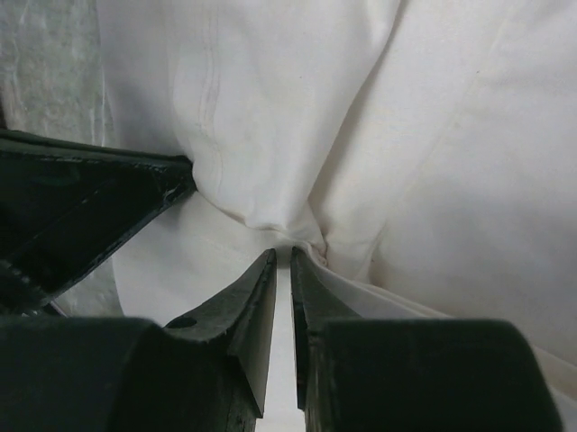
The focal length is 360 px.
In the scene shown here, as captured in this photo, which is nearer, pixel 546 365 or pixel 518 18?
pixel 546 365

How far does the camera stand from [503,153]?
10.2 centimetres

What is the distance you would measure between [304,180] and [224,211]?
0.174 feet

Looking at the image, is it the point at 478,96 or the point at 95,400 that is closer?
the point at 95,400

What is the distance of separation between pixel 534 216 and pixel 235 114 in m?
0.108

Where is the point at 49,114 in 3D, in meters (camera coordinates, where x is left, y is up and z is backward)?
(0.191, 0.077, -0.271)

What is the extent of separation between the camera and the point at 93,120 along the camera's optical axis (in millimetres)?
234

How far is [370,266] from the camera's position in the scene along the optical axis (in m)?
0.142

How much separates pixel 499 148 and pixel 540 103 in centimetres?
1.5

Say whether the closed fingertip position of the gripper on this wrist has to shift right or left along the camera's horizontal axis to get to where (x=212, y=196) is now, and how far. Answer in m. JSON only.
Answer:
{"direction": "left", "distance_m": 0.033}

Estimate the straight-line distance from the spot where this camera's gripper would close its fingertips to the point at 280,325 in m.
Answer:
0.042

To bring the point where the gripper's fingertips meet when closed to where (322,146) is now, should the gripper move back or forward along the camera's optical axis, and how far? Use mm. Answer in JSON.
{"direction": "back", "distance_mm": 29}

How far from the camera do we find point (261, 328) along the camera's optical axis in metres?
0.114

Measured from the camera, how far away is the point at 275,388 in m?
0.197

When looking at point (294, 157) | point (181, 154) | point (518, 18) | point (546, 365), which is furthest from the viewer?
point (181, 154)

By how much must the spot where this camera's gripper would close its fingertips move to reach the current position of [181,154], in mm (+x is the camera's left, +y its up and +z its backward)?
(51, 48, -24)

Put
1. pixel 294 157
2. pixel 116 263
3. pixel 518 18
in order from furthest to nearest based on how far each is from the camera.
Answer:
1. pixel 116 263
2. pixel 294 157
3. pixel 518 18

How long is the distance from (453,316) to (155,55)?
0.168 metres

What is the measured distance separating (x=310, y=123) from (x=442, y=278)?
0.238ft

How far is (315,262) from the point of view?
12.7 centimetres

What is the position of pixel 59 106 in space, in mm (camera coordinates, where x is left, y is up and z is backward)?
(173, 79, -257)

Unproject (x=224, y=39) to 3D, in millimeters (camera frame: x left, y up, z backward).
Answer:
(26, 65, -130)

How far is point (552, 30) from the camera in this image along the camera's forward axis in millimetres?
87

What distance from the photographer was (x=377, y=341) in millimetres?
33

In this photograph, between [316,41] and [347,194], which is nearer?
[316,41]

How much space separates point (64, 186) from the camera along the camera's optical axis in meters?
0.145
